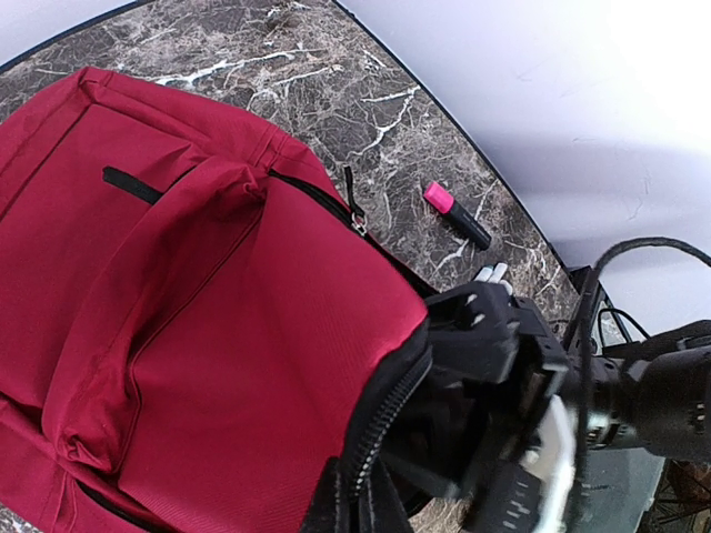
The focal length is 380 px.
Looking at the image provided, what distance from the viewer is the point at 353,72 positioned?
1.469 feet

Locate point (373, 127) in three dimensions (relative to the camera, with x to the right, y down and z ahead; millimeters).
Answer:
(33, -168, 435)

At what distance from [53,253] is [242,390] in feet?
0.574

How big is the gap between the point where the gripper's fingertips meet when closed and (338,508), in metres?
0.027

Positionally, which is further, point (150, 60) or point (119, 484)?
point (150, 60)

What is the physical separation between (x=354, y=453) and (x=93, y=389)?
7.45 inches

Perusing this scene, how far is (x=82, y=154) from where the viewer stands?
0.825 ft

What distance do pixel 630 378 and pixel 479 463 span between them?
101mm

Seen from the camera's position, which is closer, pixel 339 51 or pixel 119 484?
pixel 119 484

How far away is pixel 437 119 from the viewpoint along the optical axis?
0.490 meters

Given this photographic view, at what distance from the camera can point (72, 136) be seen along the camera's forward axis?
251 millimetres

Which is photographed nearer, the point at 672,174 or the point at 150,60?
the point at 150,60

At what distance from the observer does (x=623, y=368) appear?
6.71 inches

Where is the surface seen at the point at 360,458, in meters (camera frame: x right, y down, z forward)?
(0.003, 0.043, 0.078)

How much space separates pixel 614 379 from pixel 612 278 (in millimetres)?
507

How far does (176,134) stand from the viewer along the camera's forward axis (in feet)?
0.950

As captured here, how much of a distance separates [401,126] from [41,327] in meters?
0.436

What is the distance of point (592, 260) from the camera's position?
1.843 feet

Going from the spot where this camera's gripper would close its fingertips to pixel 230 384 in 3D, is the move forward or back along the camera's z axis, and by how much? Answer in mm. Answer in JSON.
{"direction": "forward", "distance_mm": 122}

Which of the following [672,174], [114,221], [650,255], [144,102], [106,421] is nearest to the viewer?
[106,421]

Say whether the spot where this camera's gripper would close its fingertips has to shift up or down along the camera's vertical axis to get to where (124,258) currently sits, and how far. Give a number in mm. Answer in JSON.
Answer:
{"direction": "up", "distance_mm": 60}

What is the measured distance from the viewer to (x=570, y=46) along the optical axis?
15.13 inches

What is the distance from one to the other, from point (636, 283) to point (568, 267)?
0.132 m

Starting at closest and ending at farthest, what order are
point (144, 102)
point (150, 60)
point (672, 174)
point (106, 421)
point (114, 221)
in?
point (106, 421) → point (114, 221) → point (144, 102) → point (150, 60) → point (672, 174)

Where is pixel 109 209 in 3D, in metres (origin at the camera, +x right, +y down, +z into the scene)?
(-0.179, -0.044, 0.249)

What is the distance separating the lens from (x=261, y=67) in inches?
15.34

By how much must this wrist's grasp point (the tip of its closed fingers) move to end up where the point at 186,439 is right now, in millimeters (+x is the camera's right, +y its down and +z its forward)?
(-96, 46, 101)
